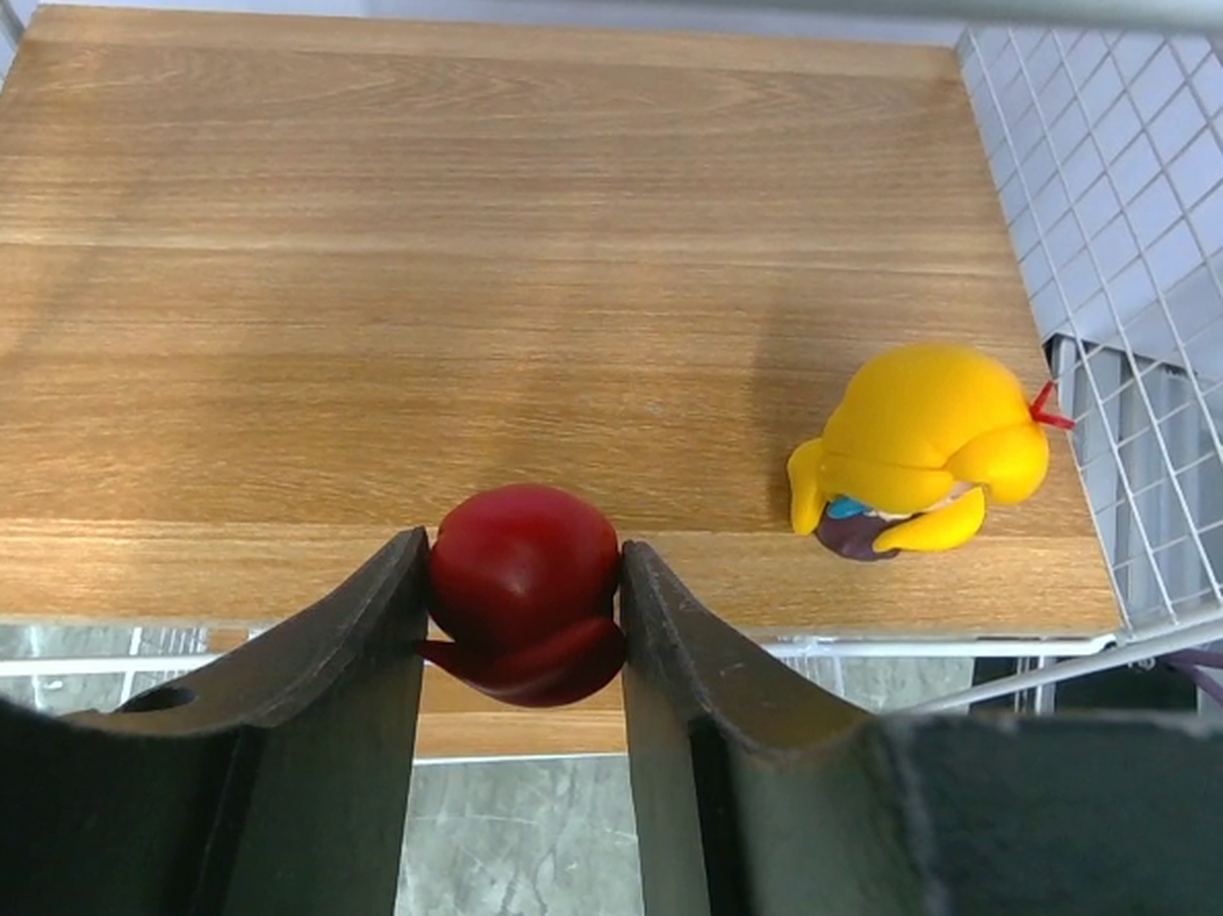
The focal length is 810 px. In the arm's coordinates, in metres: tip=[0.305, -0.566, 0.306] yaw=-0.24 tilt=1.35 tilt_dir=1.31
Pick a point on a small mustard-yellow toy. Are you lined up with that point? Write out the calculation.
Small mustard-yellow toy: pixel (931, 435)
Where the gripper would land if lowered straight down: (529, 557)
Error right in the image ≈ 0.069 m
Error up in the image ≈ 0.017 m
Image right, in the arm's axes = (cos(yaw), sin(yaw)) = (cos(-0.24), sin(-0.24)) = (0.971, -0.238)
Image up, in the arm's axes = (-sin(yaw), cos(yaw)) = (0.238, 0.971)
Move = error right × image right + error up × image up = 0.069 × (0.971, -0.238) + 0.017 × (0.238, 0.971) = (0.071, 0.000) m
Goal = tip + move = (0.305, -0.566) + (0.071, 0.000) = (0.376, -0.566) m
Length of the move = √(0.071² + 0.000²) = 0.071 m
Lined up (within 0.02 m)? 0.071 ≥ 0.02, so no
